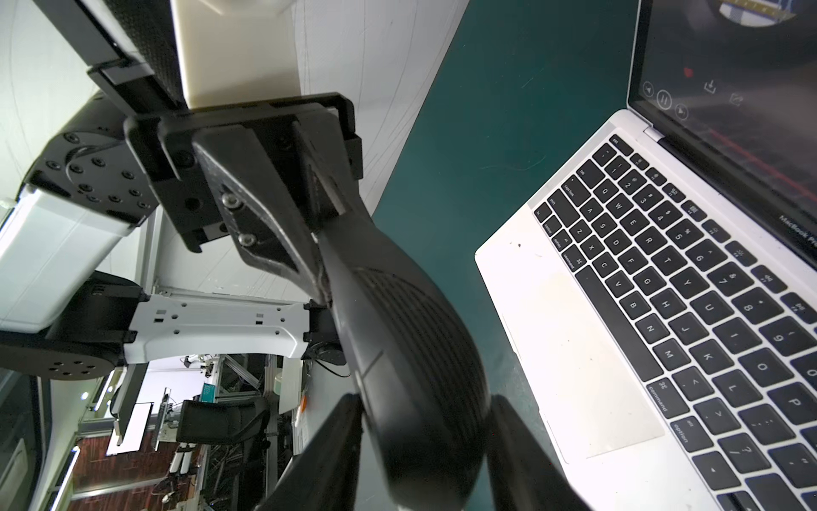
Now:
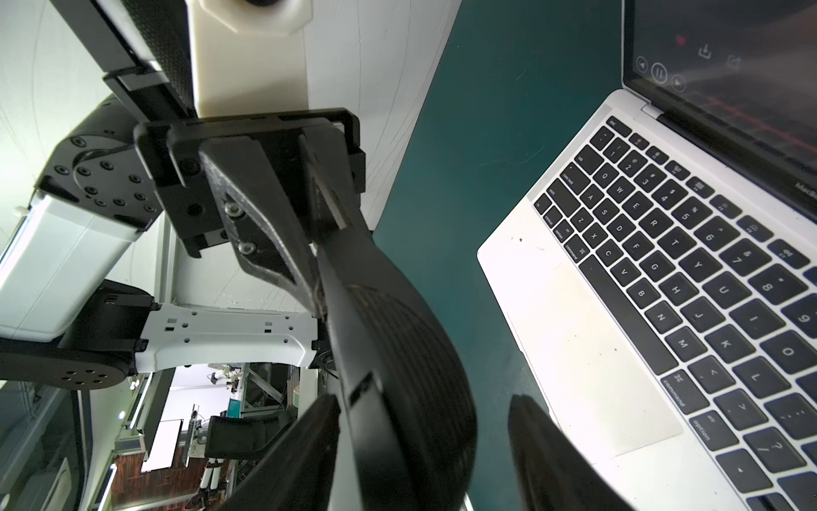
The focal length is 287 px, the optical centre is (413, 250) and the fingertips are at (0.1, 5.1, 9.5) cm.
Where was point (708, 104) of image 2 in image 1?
[704, 132]
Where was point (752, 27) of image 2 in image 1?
[755, 70]
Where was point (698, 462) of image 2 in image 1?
[676, 461]
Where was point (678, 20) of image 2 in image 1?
[689, 54]
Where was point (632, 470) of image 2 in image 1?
[616, 467]
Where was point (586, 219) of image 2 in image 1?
[584, 231]
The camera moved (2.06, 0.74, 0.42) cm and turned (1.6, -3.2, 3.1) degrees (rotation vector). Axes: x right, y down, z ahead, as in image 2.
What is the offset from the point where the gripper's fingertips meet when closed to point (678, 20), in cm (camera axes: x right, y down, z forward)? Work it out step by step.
Same point in image 1: (689, 54)
Lens distortion: small
Corrected for the turn = (689, 54) rotated by (-1.6, 3.2, -3.1) degrees = (704, 39)
Parallax in x = 704 - 678 = 26 px
Pixels from centre = 704 - 413 = 291 px
Depth = (focal length × move right - pixels from centre × move ahead) / parallax = (287 × 2.06 - 291 × 0.42) / 26 = (591.22 - 122.22) / 26 = 469 / 26 = 18.0 cm
Right of the camera ≈ 16.7 cm
Down from the camera ≈ -13.5 cm
From the fingertips = (right, down, depth) - fingertips = (16.7, -13.5, 18.0) - (0.1, 5.1, 9.5) = (16.6, -18.6, 8.5) cm
Between the fingers? no
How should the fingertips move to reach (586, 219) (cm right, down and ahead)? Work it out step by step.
Same point in image 1: (584, 231)
Lens distortion: small
Corrected for the turn = (584, 231) rotated by (-1.6, 3.2, -3.1) degrees = (605, 229)
Parallax in x = 605 - 586 = 19 px
Pixels from centre = 605 - 413 = 192 px
Depth = (focal length × move right - pixels from centre × move ahead) / parallax = (287 × 2.06 - 192 × 0.42) / 19 = (591.22 - 80.64) / 19 = 510.58 / 19 = 26.9 cm
Right of the camera ≈ 16.2 cm
Down from the camera ≈ -2.7 cm
From the fingertips = (right, down, depth) - fingertips = (16.2, -2.7, 26.9) - (0.1, 5.1, 9.5) = (16.1, -7.8, 17.4) cm
Between the fingers? no
